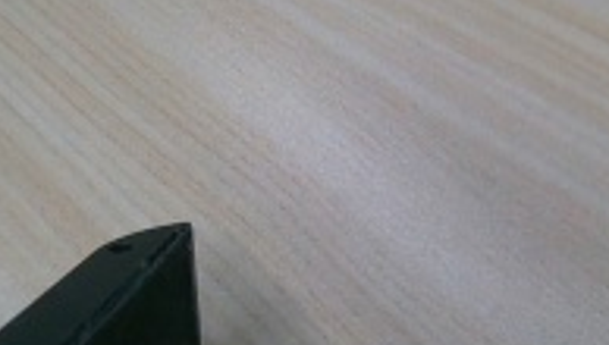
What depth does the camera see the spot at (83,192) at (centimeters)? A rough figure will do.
12 cm

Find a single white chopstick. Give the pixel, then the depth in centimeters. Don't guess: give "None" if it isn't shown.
None

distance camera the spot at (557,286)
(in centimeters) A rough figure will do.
10 cm

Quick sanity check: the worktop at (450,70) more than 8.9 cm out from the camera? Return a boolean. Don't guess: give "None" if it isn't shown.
true

